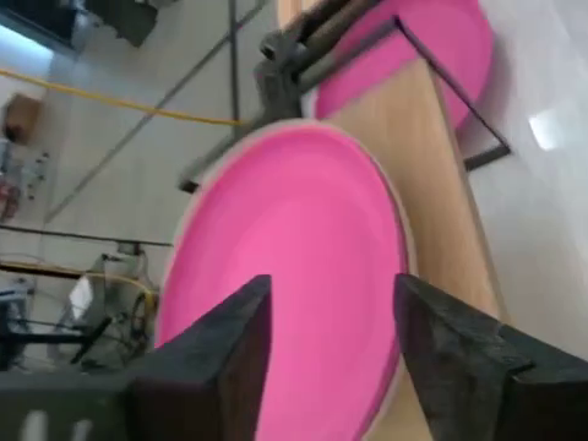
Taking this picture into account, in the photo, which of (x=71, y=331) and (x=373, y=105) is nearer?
(x=373, y=105)

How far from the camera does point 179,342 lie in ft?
0.216

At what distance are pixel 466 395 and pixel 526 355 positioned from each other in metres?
0.016

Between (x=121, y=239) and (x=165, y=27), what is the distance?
1570mm

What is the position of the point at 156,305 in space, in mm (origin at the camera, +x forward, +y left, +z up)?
(2067, 714, -442)

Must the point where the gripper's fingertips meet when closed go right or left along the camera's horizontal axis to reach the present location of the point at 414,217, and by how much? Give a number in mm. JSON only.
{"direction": "right", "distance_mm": 42}

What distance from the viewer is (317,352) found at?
0.166 m

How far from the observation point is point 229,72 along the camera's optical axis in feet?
7.092

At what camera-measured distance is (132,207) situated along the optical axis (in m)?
2.640

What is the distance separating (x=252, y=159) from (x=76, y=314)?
106.80 inches

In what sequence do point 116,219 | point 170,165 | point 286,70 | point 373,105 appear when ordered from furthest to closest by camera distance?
point 116,219, point 170,165, point 286,70, point 373,105

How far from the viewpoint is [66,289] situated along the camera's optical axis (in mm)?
2782

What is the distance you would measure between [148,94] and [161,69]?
20.2 cm

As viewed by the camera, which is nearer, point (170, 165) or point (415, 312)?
point (415, 312)

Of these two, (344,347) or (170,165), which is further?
(170,165)

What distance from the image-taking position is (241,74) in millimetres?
2072

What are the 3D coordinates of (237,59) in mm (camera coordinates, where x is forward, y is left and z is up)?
(2135, 304, 864)

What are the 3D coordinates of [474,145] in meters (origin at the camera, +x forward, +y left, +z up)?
(0.317, -0.147, 0.061)

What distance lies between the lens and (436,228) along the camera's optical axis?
17.1cm

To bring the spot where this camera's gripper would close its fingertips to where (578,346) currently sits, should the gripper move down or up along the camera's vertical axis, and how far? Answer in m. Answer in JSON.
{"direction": "down", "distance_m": 0.059}

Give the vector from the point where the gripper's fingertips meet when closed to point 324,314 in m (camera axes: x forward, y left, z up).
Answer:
(0.061, 0.000, -0.020)

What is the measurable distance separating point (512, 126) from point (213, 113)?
204.6 cm

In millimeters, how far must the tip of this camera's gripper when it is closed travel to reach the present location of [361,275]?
50

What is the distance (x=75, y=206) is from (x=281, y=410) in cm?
383.4

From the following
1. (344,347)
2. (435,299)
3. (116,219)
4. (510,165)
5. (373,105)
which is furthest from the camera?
(116,219)

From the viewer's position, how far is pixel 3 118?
464.1cm

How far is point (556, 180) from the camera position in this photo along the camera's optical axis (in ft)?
0.887
